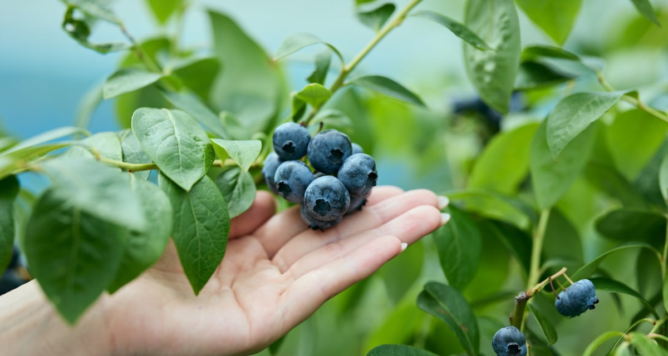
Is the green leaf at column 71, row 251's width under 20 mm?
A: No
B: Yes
A
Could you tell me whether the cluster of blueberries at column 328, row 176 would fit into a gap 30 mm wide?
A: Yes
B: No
B
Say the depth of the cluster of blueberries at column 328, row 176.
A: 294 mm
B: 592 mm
A
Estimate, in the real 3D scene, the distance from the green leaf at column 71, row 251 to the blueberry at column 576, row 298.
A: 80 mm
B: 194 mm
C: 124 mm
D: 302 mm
B
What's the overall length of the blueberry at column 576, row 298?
18 mm.
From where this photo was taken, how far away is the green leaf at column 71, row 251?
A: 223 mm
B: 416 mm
A
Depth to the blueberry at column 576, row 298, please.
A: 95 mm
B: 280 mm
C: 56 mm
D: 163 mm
B
